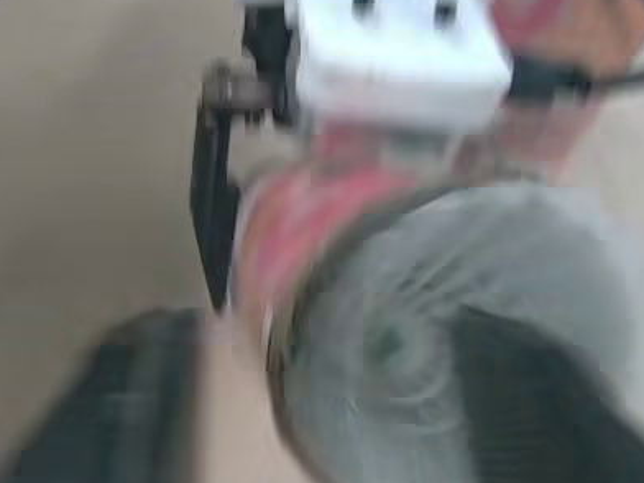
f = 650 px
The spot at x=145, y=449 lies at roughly 6.0 centimetres from the camera.
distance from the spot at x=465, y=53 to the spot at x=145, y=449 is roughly 12.9 centimetres
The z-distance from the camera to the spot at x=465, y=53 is 15.9 centimetres.
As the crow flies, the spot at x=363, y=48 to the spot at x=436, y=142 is 3.1 centimetres.
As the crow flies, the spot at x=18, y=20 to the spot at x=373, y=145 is 29.9 centimetres.
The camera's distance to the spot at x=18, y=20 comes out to 36.9 centimetres.
